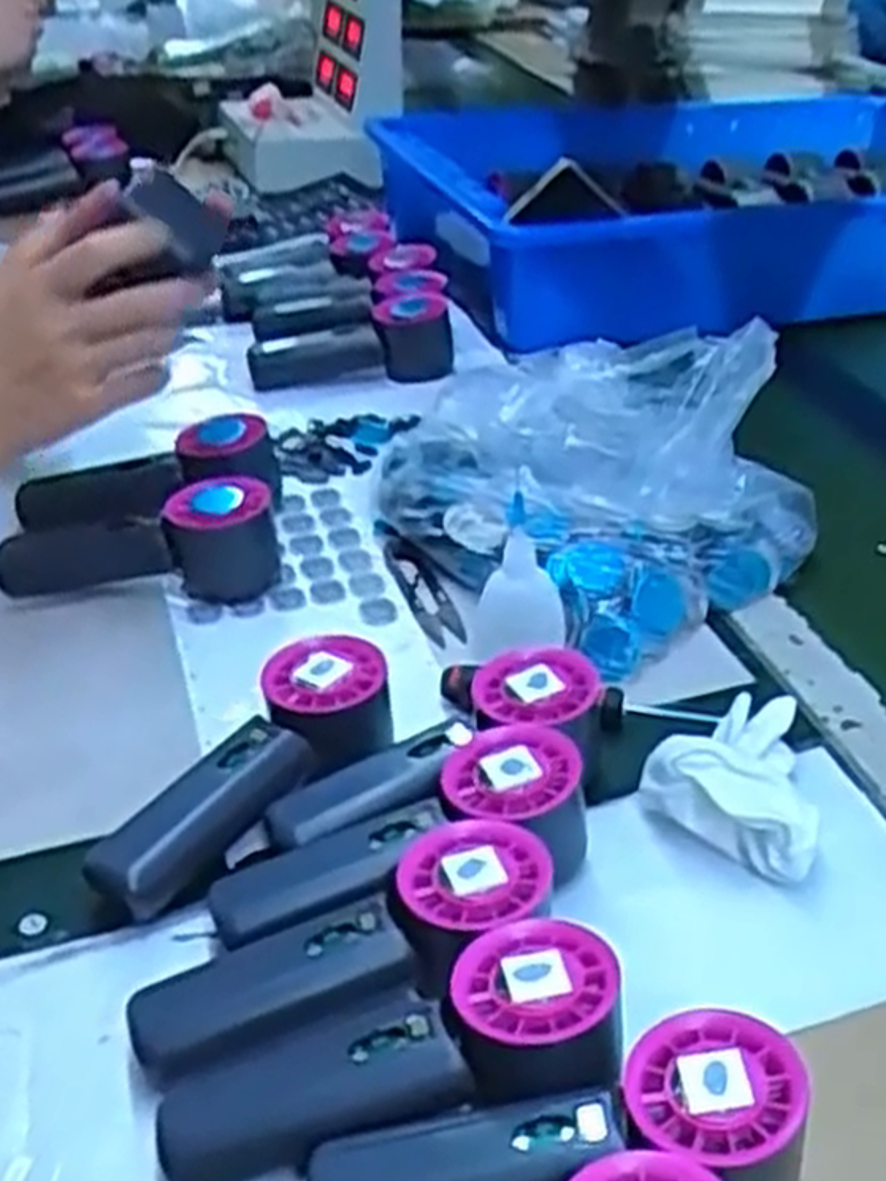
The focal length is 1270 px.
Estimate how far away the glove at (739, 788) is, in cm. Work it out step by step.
Opposite edges: (781, 696), (781, 885)
Actual size ≈ 8.5 cm
Size in the image = 885 - 696 = 189 px
Depth = focal length · actual size / size in the image = 1270 · 8.5 / 189 = 57.1 cm
